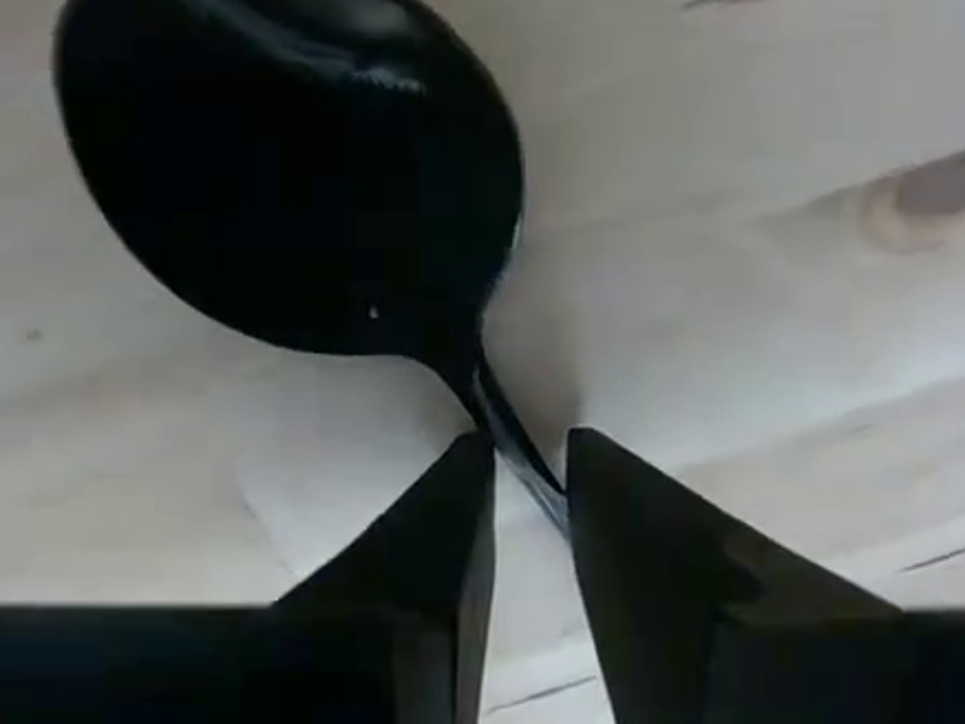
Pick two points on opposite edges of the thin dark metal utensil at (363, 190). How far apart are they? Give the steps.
Actual size ≈ 4.1 cm
Endpoints: (272, 341), (456, 37)
Size in pixels = sqrt((456 - 272)^2 + (341 - 37)^2) = 355 px
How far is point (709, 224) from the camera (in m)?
0.090
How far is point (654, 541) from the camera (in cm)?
7.0
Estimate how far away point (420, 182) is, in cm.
8.0
